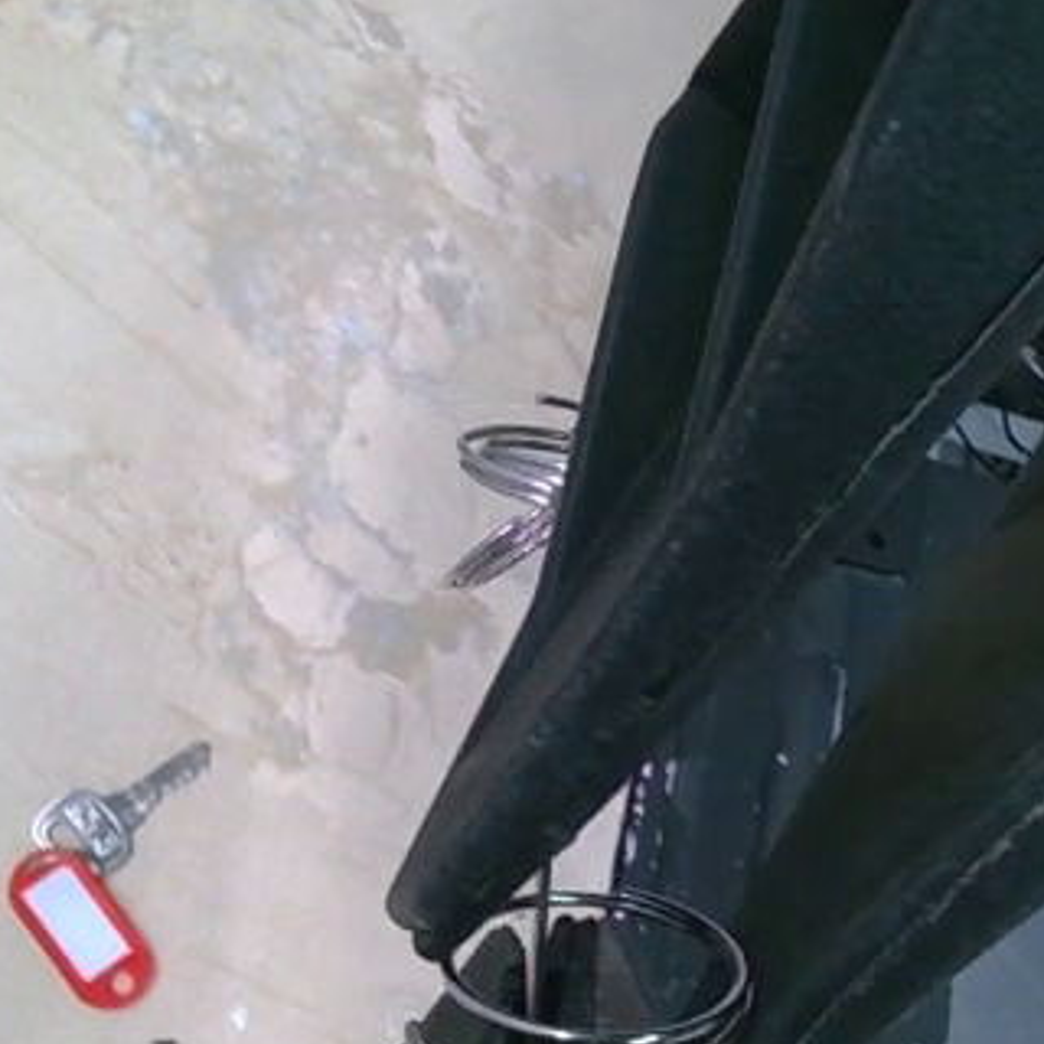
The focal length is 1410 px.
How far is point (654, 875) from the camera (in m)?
0.432
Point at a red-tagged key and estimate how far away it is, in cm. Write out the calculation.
Location: (99, 954)
Opposite edges: (29, 855), (134, 1000)
Size in pixels = sqrt((134 - 29)^2 + (1000 - 855)^2) = 179 px
True size ≈ 4.9 cm
Depth = focal length * true size / size in pixels = 1410 * 4.9 / 179 = 38.6 cm
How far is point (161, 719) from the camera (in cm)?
40.7
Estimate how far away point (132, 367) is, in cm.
43.9
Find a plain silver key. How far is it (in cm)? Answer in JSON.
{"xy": [89, 823], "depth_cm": 39.2}
